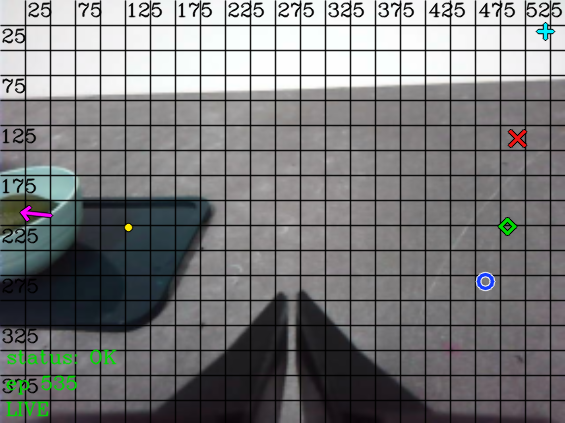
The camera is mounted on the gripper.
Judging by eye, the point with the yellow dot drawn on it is 14 inches from the camera.
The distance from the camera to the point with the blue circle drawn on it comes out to 11 inches.
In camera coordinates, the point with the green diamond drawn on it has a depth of 13 inches.
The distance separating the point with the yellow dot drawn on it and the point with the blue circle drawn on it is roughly 12 inches.
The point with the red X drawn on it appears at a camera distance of 18 inches.
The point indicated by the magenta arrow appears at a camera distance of 12 inches.
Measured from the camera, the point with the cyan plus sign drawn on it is 23 inches away.
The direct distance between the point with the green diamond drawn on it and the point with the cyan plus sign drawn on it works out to 17 inches.
